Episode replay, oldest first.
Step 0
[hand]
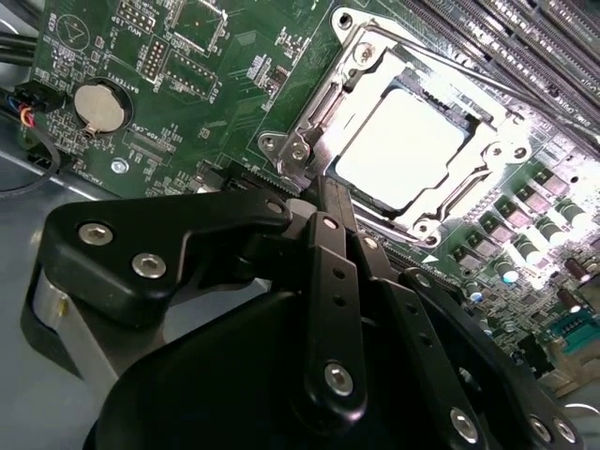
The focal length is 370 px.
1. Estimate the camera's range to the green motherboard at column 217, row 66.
about 14.6 cm
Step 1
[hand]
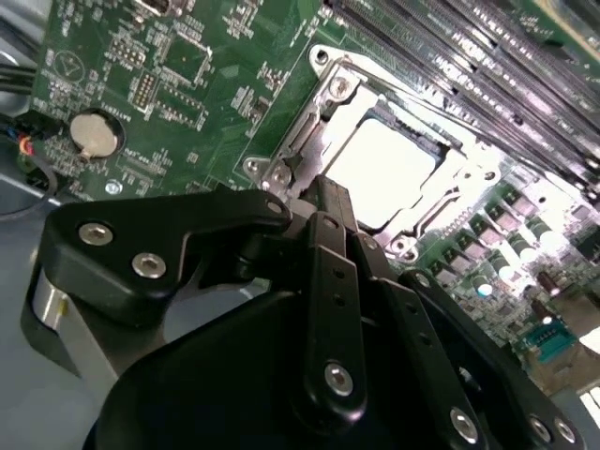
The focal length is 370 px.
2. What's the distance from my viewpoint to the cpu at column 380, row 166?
about 16.2 cm
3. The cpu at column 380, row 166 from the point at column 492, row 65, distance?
about 5.8 cm
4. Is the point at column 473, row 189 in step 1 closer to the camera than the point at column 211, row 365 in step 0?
no
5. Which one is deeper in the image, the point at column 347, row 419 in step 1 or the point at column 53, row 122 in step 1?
the point at column 53, row 122 in step 1
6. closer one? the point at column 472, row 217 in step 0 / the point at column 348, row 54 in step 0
the point at column 348, row 54 in step 0
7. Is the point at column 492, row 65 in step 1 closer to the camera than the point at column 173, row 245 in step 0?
no
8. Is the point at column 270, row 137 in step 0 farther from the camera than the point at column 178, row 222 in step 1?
yes
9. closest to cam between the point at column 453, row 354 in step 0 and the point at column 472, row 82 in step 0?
the point at column 453, row 354 in step 0
